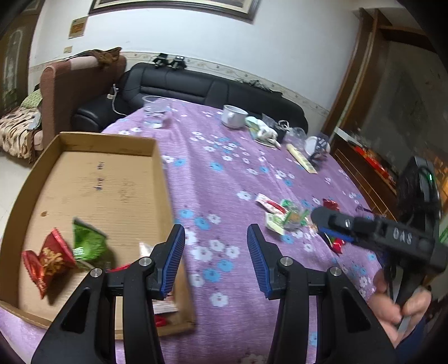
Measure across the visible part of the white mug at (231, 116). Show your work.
Real span ≈ 8.4 cm
Edges: (221, 114), (245, 120)
Apparent span = √((245 − 221)² + (120 − 114)²) = 25 px
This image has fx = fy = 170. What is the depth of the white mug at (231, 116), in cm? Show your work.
Distance from the camera = focal length × real span ÷ apparent span = 170 × 8.4 ÷ 25 = 57.1 cm
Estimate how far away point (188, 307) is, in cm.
11.8
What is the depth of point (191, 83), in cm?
131.6
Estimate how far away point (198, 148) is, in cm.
38.9
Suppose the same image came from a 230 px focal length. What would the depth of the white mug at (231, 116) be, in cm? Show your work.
Distance from the camera = focal length × real span ÷ apparent span = 230 × 8.4 ÷ 25 = 77.3 cm
